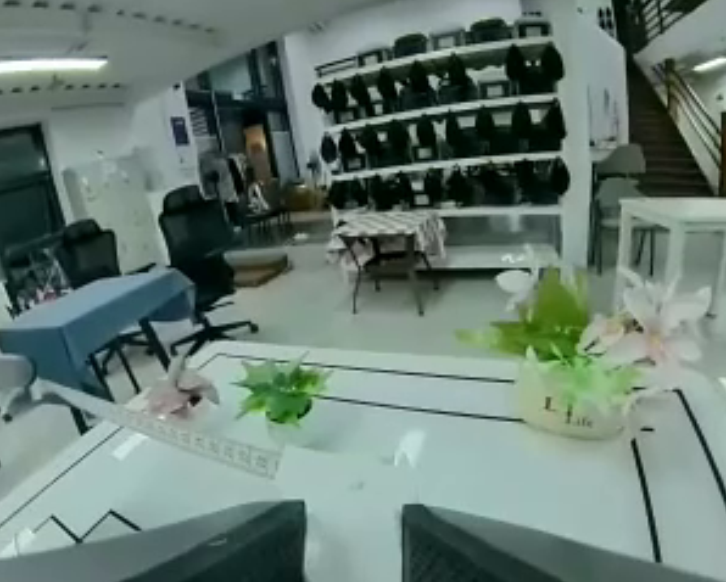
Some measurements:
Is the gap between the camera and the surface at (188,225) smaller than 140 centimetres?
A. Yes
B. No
B.

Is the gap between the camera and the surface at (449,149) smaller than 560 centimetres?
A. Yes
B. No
A.

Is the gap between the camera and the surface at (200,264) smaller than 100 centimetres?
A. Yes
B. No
B.

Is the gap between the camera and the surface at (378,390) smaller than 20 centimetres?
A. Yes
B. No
B.

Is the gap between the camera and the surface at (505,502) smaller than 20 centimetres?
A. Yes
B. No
B.

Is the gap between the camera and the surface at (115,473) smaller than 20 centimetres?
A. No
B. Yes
A.

